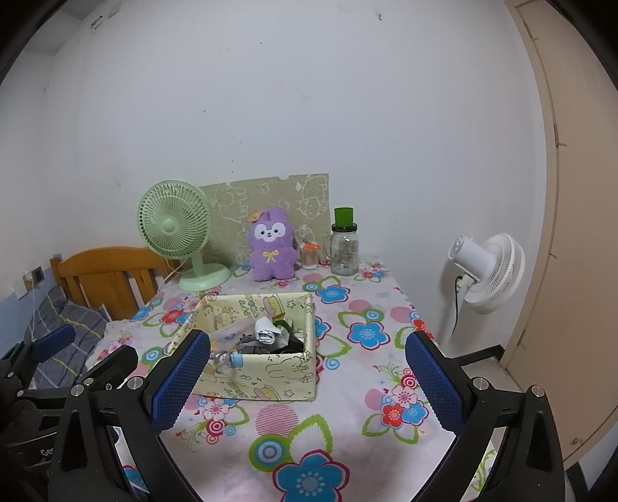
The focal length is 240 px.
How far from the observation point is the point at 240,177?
2.297ft

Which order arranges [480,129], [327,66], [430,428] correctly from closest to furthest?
[430,428], [327,66], [480,129]

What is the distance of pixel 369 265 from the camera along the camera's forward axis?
0.724 m

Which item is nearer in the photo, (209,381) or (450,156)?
(209,381)

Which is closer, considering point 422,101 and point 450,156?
point 422,101

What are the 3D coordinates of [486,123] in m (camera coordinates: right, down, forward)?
(0.692, -0.546, 0.599)

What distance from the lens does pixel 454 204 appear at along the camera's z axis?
0.728 metres

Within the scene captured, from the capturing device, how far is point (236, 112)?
61.6cm

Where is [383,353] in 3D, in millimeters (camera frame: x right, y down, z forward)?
(130, 153, 373)

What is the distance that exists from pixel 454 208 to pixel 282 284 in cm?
66.3

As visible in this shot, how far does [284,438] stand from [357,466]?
0.325ft

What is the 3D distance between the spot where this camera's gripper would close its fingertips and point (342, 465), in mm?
213

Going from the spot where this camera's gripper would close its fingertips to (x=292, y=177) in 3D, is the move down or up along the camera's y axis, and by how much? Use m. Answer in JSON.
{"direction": "up", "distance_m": 0.307}

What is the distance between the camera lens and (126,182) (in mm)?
673

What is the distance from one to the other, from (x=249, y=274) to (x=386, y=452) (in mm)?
619

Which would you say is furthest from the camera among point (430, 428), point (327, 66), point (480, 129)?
point (480, 129)

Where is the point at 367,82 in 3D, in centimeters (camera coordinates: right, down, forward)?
(19.5, -58.3, 58.1)

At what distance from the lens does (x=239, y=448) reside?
0.225 m

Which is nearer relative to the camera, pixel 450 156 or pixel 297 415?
pixel 297 415

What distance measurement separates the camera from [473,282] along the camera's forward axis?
0.666 meters

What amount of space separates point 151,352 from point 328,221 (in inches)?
24.54

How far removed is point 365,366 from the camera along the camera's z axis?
0.350 m

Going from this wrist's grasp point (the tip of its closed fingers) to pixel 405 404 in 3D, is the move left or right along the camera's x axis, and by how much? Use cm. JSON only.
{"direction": "right", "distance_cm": 13.7}

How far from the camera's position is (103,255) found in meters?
0.741

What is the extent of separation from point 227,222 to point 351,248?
413 millimetres

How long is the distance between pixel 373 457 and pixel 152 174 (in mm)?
960

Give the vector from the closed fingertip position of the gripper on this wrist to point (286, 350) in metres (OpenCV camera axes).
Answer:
(-0.033, 0.096, 0.222)
